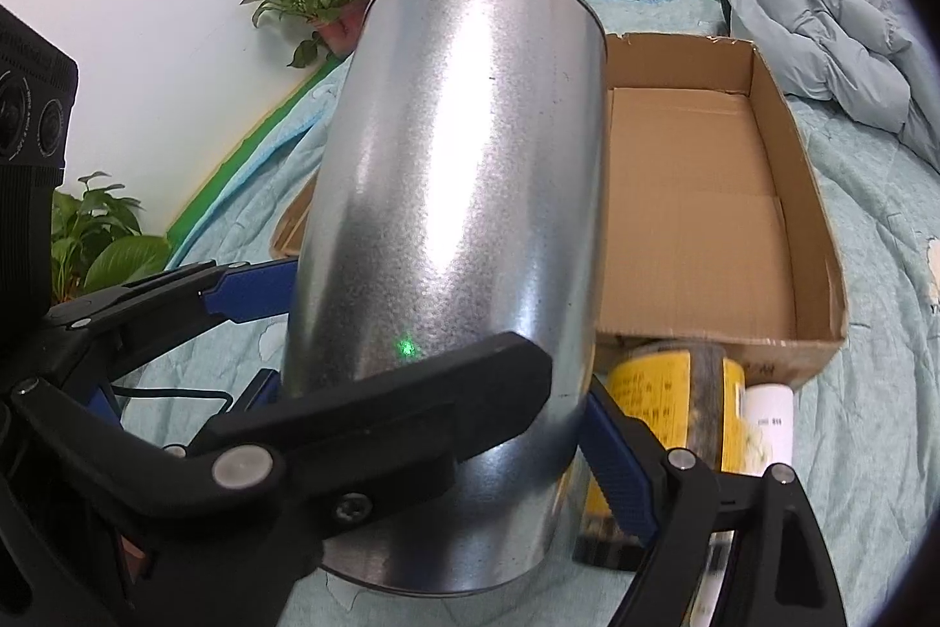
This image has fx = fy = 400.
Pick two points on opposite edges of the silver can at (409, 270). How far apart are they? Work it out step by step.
Actual span ≈ 7.1 cm
Edge pixels: (301, 255), (596, 296)
Span in the image = √((596 - 301)² + (296 - 255)²) = 298 px
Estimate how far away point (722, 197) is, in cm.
26.6
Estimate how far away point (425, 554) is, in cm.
6.3
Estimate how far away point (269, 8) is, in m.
0.776
